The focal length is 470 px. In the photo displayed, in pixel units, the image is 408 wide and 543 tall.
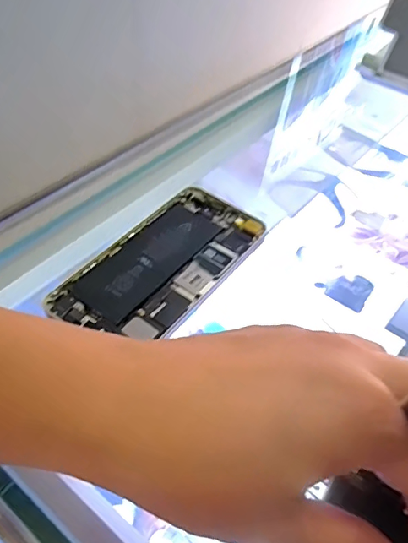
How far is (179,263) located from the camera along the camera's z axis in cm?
25.3

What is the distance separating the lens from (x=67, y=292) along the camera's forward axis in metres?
0.229

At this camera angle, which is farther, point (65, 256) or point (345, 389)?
point (65, 256)

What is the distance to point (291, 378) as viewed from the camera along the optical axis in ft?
0.439

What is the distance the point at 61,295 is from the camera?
0.745 feet

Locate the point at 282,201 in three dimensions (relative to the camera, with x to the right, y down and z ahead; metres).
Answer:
(0.102, -0.091, 0.638)

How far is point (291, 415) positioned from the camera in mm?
125

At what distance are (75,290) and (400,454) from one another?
0.159 m

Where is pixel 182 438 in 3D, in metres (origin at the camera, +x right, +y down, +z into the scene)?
(-0.006, 0.045, 0.125)

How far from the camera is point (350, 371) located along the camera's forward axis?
138 millimetres

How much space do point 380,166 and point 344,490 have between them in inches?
25.61

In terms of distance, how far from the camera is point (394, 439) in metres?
0.132

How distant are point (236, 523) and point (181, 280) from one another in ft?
0.435

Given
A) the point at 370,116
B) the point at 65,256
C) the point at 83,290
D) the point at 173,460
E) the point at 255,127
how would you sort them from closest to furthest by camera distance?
the point at 173,460 < the point at 83,290 < the point at 65,256 < the point at 255,127 < the point at 370,116

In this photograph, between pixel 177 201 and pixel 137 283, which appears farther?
pixel 177 201

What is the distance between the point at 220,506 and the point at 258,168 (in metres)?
0.579

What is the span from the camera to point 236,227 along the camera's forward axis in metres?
0.277

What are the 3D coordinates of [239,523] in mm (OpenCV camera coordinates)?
(10, 71, 131)

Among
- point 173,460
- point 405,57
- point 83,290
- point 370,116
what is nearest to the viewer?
point 173,460

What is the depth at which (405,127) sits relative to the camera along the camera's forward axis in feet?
2.726

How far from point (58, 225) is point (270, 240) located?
1.093 ft

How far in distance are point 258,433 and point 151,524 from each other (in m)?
0.195
